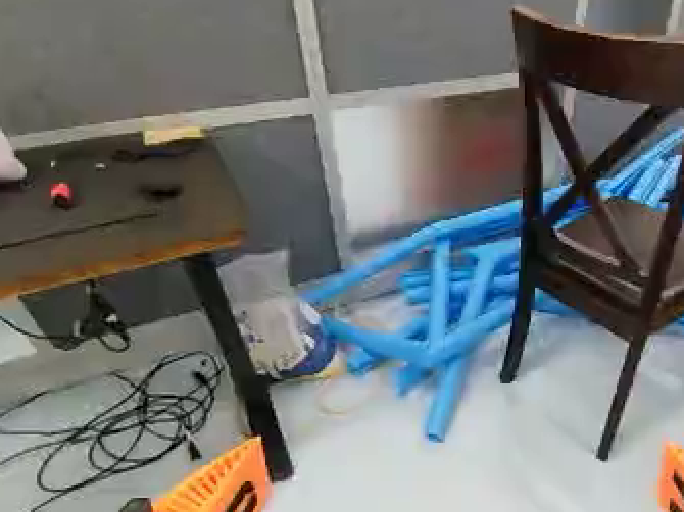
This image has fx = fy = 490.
The range from the camera to the surface at (350, 343) is 1.51 m.
A straight line from the surface at (256, 127) to the surface at (170, 345) would be 0.72 m long.
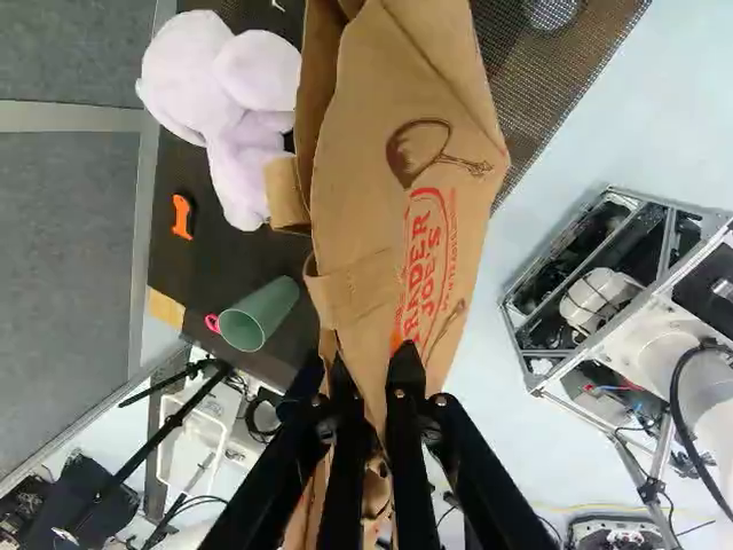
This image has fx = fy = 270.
The range from the camera to the surface at (639, 237) is 0.71 m.
A straight line from the surface at (480, 504) to the surface at (631, 238) would be 0.93 m long.
